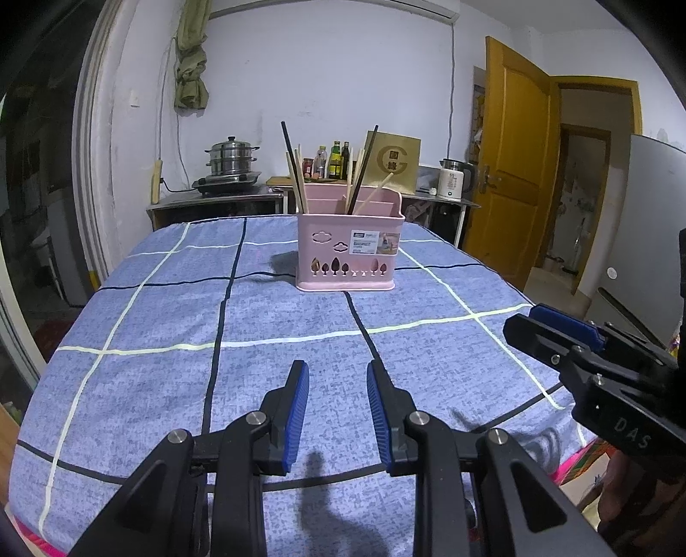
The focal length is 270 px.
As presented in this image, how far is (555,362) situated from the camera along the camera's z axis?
93 millimetres

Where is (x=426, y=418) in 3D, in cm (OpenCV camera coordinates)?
(2.6, 4.3, 7.1)

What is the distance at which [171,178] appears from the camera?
1.261 m

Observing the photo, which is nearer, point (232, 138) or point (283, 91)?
point (232, 138)

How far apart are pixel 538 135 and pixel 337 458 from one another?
2.158m

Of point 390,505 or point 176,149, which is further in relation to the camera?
point 176,149

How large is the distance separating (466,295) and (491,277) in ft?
0.379

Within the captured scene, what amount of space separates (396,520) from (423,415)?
0.117 metres

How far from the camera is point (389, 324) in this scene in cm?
31.0

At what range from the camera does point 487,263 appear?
1689 mm

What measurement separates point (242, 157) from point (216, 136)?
41.7 cm

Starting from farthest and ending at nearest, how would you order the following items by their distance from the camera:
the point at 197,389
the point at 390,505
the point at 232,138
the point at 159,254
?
the point at 232,138 > the point at 159,254 > the point at 197,389 > the point at 390,505

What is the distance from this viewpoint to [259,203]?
1.266m

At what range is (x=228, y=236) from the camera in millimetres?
546

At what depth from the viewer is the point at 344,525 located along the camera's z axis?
109 millimetres

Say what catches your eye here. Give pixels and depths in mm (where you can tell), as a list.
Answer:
- pink plastic utensil basket [350, 253]: 358 mm
- counter [223, 201]
- steel steamer pot [232, 160]: 1217 mm
- blue checked tablecloth [171, 343]: 240 mm

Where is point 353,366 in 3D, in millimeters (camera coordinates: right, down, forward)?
(10, 85, 244)

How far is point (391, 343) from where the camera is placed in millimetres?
280
